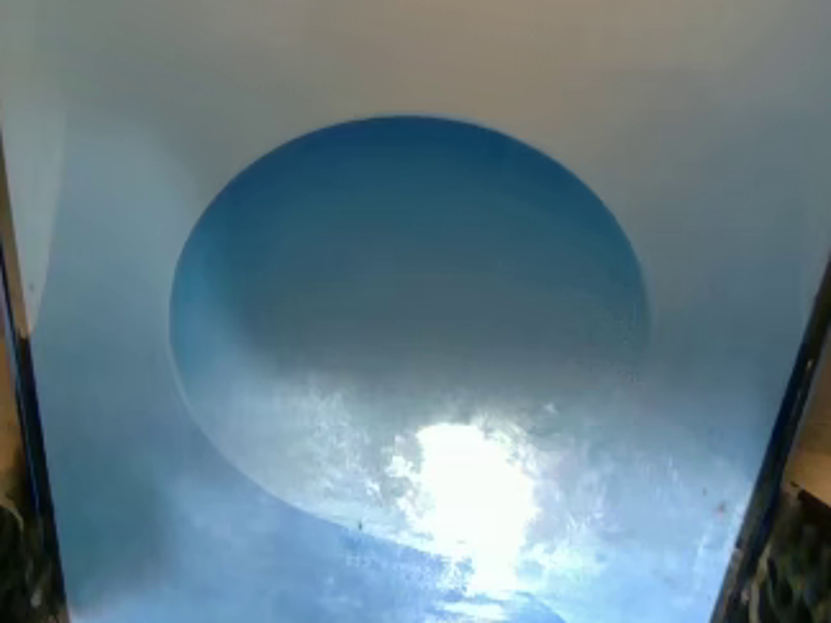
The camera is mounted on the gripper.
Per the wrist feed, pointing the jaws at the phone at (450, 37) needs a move up.
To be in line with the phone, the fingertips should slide 0.5 cm to the right.
